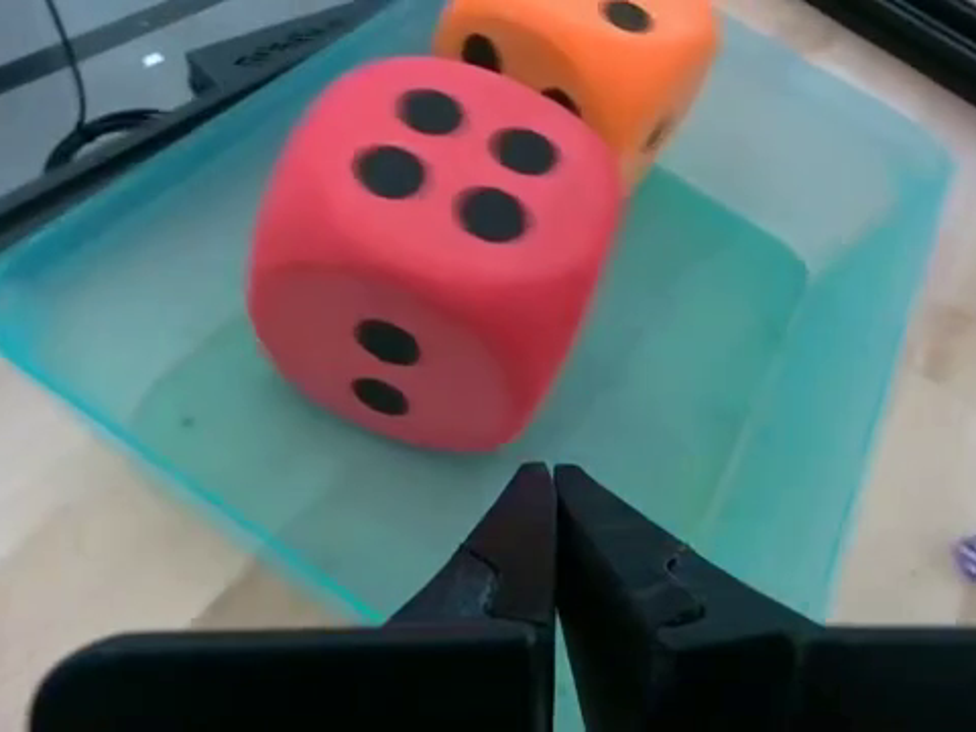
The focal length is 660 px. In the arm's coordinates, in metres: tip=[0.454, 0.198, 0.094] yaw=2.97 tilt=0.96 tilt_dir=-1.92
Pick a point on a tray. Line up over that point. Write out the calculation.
Tray: at (810, 306)
Spot straight below the gripper: (446, 619)
Error right in the picture ≈ 0.147 m
Error up in the picture ≈ 0.131 m
Picture right, in the arm's axes = (cos(yaw), sin(yaw)) = (cos(2.97), sin(2.97)) = (-0.985, 0.171)
Picture up, in the arm's axes = (-sin(yaw), cos(yaw)) = (-0.171, -0.985)
Move = error right × picture right + error up × picture up = 0.147 × (-0.985, 0.171) + 0.131 × (-0.171, -0.985) = (-0.167, -0.104) m
Goal = tip + move = (0.454, 0.198) + (-0.167, -0.104) = (0.287, 0.094) m
Length of the move = √((-0.167)² + (-0.104)²) = 0.197 m
Lined up before moving (within 0.02 m)? 0.197 ≥ 0.02, so no
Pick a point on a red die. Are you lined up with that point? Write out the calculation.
Red die: at (428, 251)
Spot straight below the gripper: (446, 619)
Error right in the picture ≈ -0.022 m
Error up in the picture ≈ 0.052 m
Picture right, in the arm's axes = (cos(yaw), sin(yaw)) = (cos(2.97), sin(2.97)) = (-0.985, 0.171)
Picture up, in the arm's axes = (-sin(yaw), cos(yaw)) = (-0.171, -0.985)
Move = error right × picture right + error up × picture up = -0.022 × (-0.985, 0.171) + 0.052 × (-0.171, -0.985) = (0.013, -0.055) m
Goal = tip + move = (0.454, 0.198) + (0.013, -0.055) = (0.467, 0.143) m
Length of the move = √(0.013² + (-0.055)²) = 0.057 m
Lined up (within 0.02 m)? 0.057 ≥ 0.02, so no
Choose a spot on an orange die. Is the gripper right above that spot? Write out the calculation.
Orange die: at (584, 64)
Spot straight below the gripper: (446, 619)
Error right in the picture ≈ 0.019 m
Error up in the picture ≈ 0.136 m
Picture right, in the arm's axes = (cos(yaw), sin(yaw)) = (cos(2.97), sin(2.97)) = (-0.985, 0.171)
Picture up, in the arm's axes = (-sin(yaw), cos(yaw)) = (-0.171, -0.985)
Move = error right × picture right + error up × picture up = 0.019 × (-0.985, 0.171) + 0.136 × (-0.171, -0.985) = (-0.042, -0.131) m
Goal = tip + move = (0.454, 0.198) + (-0.042, -0.131) = (0.412, 0.067) m
Length of the move = √((-0.042)² + (-0.131)²) = 0.138 m
Lined up (within 0.02 m)? 0.138 ≥ 0.02, so no
